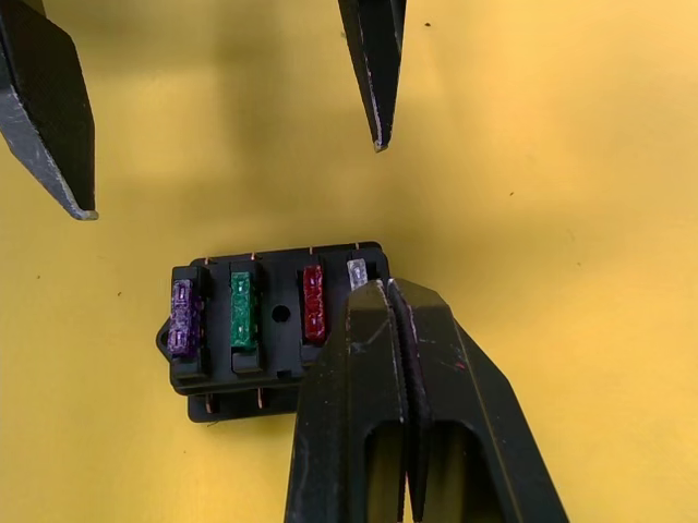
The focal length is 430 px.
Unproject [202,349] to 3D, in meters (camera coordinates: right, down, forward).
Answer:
(-0.041, 0.025, 0.119)

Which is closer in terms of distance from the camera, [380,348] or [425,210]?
[380,348]

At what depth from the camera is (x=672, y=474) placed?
12.5 centimetres

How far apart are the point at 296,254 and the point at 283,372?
36 mm

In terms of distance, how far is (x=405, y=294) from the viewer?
8.3 centimetres

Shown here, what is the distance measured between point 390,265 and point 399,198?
0.026 meters

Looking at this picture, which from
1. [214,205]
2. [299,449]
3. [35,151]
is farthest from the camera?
[214,205]

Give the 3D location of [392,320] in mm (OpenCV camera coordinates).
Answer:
(8, 11, 75)

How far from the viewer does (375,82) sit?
106 millimetres

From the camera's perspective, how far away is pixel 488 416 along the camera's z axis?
61mm

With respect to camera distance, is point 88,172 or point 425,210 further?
point 425,210

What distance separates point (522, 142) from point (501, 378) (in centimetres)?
12.3

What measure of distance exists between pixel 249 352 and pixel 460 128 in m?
0.114

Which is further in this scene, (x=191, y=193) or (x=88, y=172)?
(x=191, y=193)

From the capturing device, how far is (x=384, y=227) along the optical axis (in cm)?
15.0

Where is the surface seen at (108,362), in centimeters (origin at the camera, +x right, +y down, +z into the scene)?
(-7.7, 3.3, 13.7)

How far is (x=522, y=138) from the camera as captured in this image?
16.3cm

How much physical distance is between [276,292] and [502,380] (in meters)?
0.076

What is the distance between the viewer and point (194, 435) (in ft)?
0.432

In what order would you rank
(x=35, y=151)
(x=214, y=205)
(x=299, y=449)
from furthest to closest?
(x=214, y=205) → (x=35, y=151) → (x=299, y=449)

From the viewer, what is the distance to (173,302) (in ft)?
0.397

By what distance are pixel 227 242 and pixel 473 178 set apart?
9.2cm

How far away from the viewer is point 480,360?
0.069 metres
